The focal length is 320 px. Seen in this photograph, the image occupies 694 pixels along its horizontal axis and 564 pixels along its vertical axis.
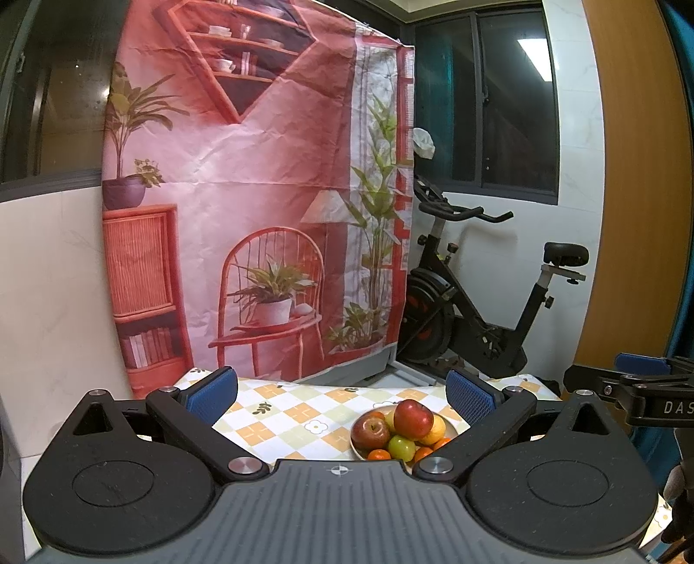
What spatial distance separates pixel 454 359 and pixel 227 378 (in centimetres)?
170.1

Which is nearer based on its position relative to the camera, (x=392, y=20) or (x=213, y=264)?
(x=213, y=264)

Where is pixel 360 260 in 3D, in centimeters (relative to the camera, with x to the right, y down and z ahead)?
(8.4, -13.6, 133.1)

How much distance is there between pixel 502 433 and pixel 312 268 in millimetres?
1119

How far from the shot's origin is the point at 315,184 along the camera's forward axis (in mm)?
1089

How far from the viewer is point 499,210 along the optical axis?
4.902 feet

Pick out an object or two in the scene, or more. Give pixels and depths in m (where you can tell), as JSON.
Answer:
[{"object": "exercise bike", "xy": [493, 345]}, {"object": "green apple", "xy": [401, 448], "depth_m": 0.471}, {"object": "pale plate", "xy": [451, 422]}, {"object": "wooden door", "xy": [633, 174]}, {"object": "checked tablecloth", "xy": [286, 412], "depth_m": 0.617}, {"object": "pink printed backdrop", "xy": [260, 195], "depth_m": 0.962}]

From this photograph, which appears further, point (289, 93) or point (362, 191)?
point (362, 191)

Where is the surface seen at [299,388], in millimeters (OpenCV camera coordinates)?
(-94, 215, 716)

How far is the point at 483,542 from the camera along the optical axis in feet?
0.122

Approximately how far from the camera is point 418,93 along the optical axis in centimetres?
185.2

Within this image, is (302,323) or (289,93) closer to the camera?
(289,93)

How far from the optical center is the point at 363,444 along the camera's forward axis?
49.1 cm

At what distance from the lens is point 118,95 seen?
1.899 ft

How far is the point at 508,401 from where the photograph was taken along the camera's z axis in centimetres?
8.7

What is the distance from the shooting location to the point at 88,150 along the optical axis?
81.2 cm

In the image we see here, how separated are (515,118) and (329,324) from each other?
1.467m

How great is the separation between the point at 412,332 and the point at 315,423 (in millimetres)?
1146
